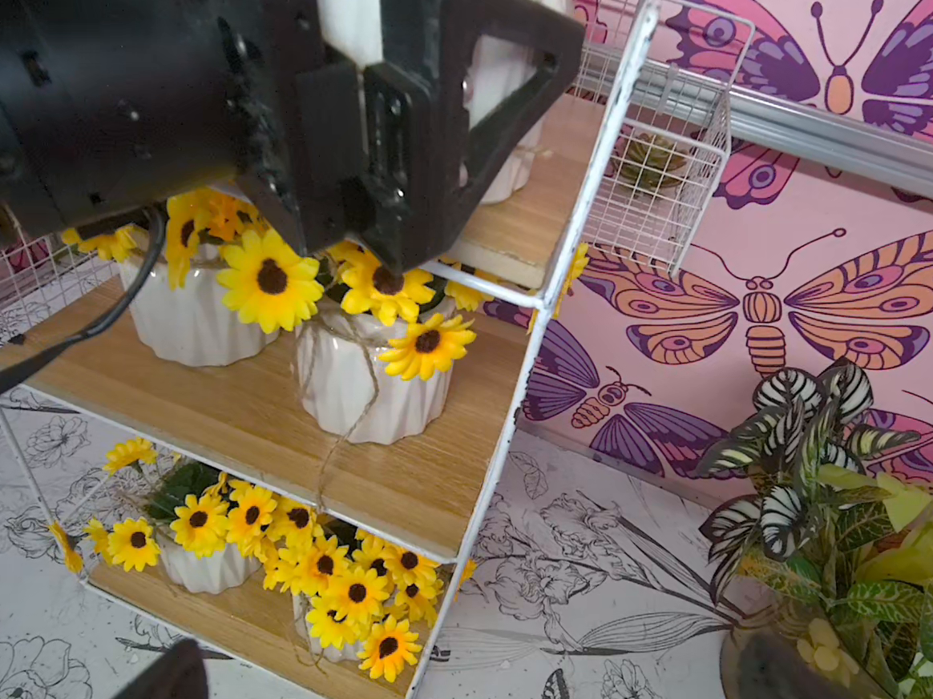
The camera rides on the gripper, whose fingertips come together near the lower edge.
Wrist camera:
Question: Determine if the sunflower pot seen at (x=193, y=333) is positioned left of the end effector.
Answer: Yep.

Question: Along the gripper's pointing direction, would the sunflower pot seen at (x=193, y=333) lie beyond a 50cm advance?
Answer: Nope.

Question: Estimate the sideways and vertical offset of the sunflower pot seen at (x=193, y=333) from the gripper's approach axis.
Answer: 16.5cm to the left, 3.9cm down.

